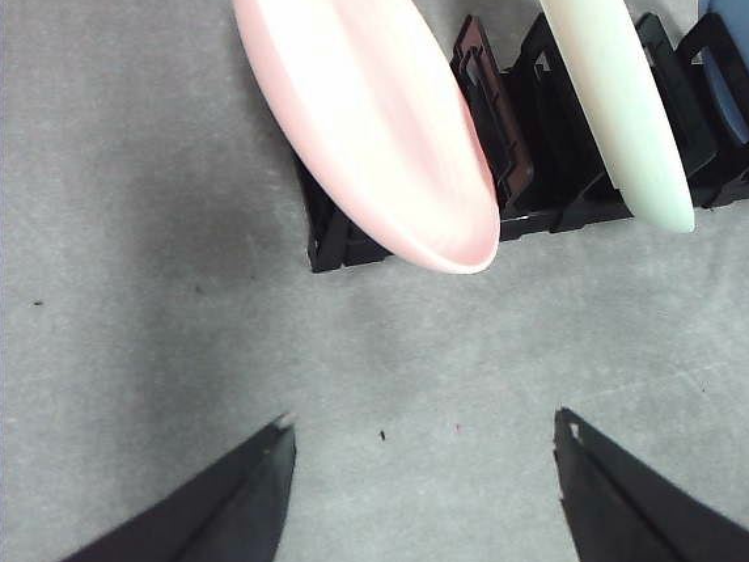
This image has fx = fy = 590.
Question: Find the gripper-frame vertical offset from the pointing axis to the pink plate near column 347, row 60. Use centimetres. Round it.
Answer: 7 up

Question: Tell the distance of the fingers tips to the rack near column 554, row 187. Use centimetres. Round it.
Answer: 27

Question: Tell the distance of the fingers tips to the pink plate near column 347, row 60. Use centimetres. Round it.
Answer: 21

